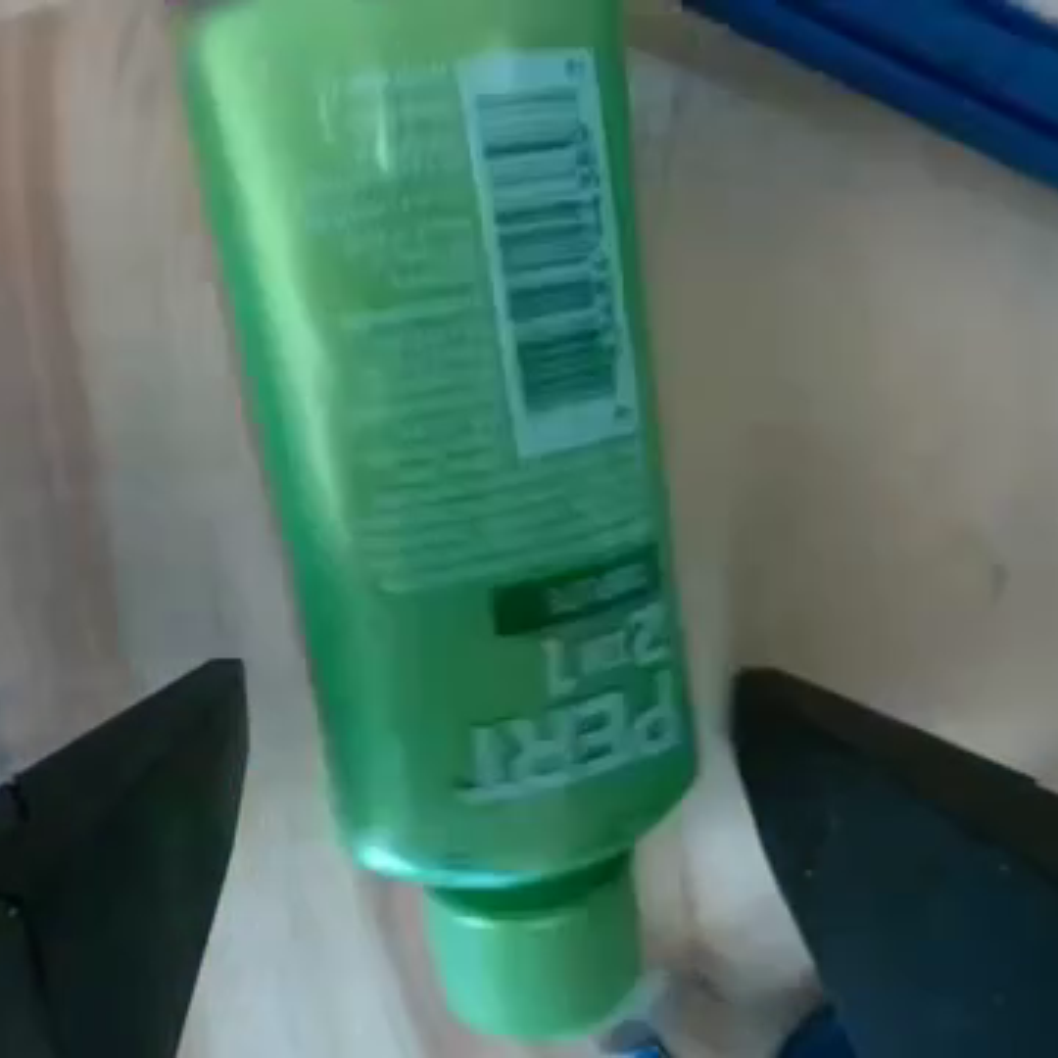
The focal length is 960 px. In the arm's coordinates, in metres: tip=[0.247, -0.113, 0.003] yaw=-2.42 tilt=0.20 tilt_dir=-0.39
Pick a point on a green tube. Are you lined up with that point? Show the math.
Green tube: at (415, 412)
Going straight down, the gripper lands at: (495, 703)
Offset right in the image ≈ -0.007 m
Offset up in the image ≈ 0.034 m
Image right, in the arm's axes = (cos(yaw), sin(yaw)) = (cos(-2.42), sin(-2.42)) = (-0.751, -0.661)
Image up, in the arm's axes = (-sin(yaw), cos(yaw)) = (0.661, -0.751)
Move = offset right * image right + offset up * image up = -0.007 * (-0.751, -0.661) + 0.034 * (0.661, -0.751) = (0.028, -0.021) m
New position = tip + move = (0.247, -0.113) + (0.028, -0.021) = (0.275, -0.134) m
Distance to move = sqrt(0.028^2 + (-0.021)^2) = 0.035 m
Lined up (within 0.02 m)? 0.035 >= 0.02, so no
